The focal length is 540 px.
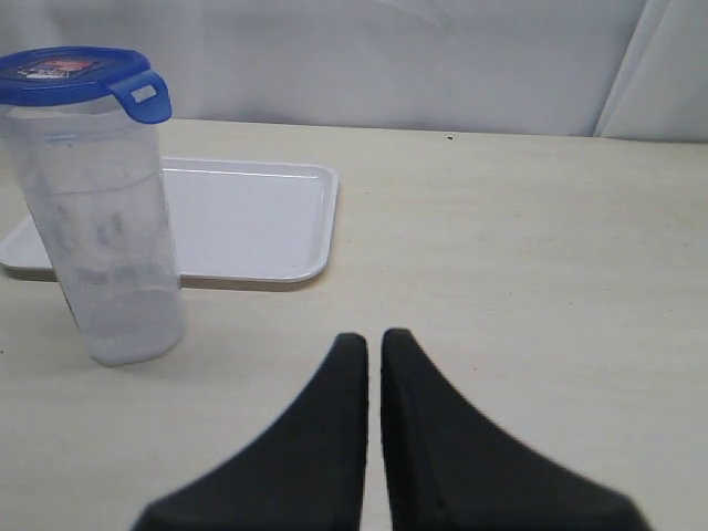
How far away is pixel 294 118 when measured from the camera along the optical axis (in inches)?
29.17

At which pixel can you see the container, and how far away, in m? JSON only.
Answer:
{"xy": [105, 232], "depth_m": 0.306}

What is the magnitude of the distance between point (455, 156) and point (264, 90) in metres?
0.262

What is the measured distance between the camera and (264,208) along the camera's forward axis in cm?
54.0

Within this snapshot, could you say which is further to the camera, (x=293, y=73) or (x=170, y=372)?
(x=293, y=73)

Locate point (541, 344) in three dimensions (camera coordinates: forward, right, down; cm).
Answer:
(40.2, 13.8, 7.4)

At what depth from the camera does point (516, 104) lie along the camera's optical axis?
724mm

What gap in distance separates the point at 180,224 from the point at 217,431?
0.236 meters

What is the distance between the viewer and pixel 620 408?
0.357 meters

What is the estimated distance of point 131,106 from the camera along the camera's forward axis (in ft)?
0.870

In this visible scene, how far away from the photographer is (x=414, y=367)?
0.314ft

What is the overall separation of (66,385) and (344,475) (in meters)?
0.348

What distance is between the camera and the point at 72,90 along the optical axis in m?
0.252

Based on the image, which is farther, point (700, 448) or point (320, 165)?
point (320, 165)

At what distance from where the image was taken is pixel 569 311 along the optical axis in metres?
0.436

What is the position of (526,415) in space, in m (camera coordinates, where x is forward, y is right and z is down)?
(0.348, 0.110, 0.109)

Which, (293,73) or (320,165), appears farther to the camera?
(293,73)

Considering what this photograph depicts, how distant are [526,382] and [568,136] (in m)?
0.486
